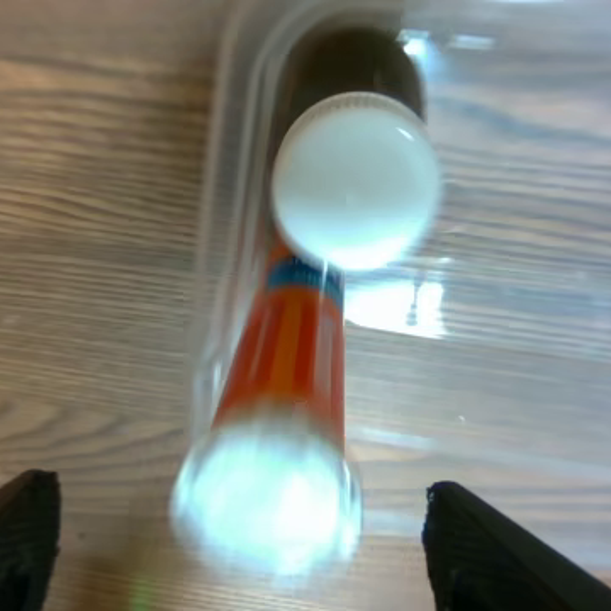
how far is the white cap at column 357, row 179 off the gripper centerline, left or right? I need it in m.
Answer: 0.021 m right.
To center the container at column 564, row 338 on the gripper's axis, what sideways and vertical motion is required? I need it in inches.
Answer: 5.3 in right / 1.5 in down.
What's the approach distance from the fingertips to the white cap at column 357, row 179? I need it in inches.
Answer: About 0.9 in.
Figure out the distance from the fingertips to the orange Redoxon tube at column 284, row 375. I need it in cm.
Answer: About 2.6 cm.
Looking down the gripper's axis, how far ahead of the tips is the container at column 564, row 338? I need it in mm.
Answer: About 127 mm.
